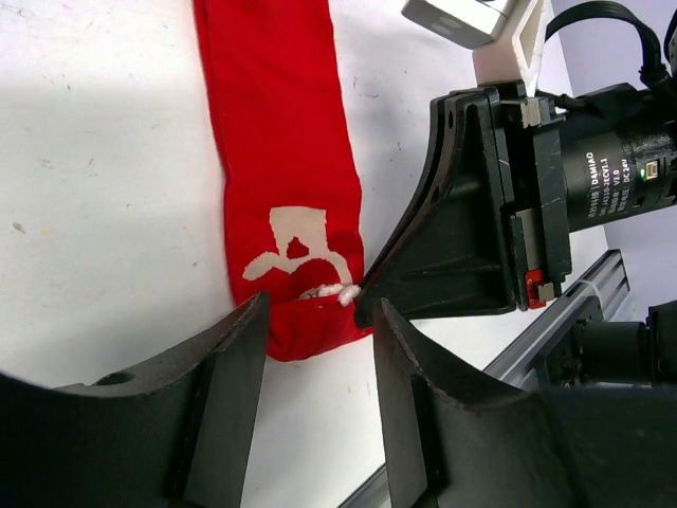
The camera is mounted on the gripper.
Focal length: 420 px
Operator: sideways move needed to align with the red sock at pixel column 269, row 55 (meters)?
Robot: 0.031 m left
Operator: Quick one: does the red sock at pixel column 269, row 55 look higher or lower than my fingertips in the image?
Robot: higher
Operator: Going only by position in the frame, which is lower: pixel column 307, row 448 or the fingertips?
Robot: pixel column 307, row 448
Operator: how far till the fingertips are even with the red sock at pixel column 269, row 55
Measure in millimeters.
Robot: 133 mm
